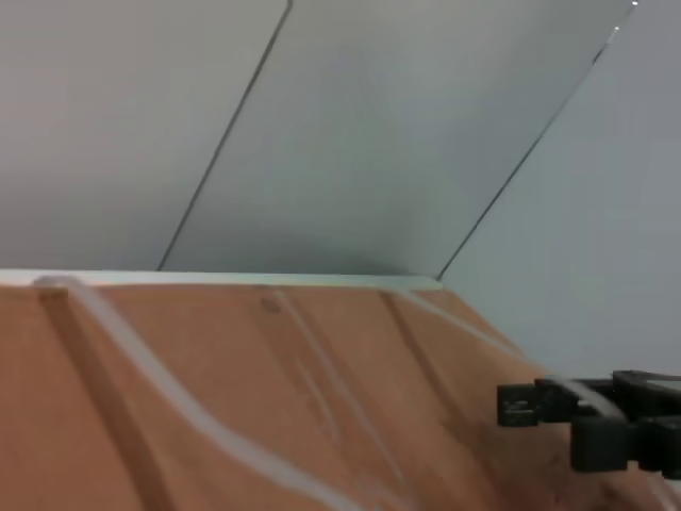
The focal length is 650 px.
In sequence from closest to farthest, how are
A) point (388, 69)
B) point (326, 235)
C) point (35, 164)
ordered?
1. point (35, 164)
2. point (388, 69)
3. point (326, 235)

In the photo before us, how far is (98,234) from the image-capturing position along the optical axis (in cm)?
65.2

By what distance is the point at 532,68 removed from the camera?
759 mm

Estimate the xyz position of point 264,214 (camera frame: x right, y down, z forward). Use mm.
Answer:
(-78, -50, 729)

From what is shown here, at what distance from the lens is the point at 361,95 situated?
686mm

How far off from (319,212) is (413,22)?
231 millimetres

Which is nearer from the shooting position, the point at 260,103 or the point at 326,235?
the point at 260,103

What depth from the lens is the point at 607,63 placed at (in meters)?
0.774

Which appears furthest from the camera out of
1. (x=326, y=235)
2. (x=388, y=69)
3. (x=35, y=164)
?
(x=326, y=235)

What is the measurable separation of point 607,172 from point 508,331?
233 millimetres

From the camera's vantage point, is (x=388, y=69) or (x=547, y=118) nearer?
(x=388, y=69)

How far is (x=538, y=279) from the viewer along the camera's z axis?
0.828 metres

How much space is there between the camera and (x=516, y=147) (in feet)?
2.710

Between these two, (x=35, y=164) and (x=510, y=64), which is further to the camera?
(x=510, y=64)

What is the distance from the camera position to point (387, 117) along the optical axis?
2.356 feet

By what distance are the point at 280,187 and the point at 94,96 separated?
0.720 ft

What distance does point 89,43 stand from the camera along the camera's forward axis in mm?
538

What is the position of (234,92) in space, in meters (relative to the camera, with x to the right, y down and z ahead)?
(-0.095, -0.159, 0.623)

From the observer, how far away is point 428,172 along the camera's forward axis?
0.794m

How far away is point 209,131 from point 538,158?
429 millimetres

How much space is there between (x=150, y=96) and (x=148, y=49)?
0.043 meters

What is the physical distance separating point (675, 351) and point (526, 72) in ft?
1.167

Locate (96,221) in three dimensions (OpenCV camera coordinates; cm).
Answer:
(-23.3, -3.6, 64.3)
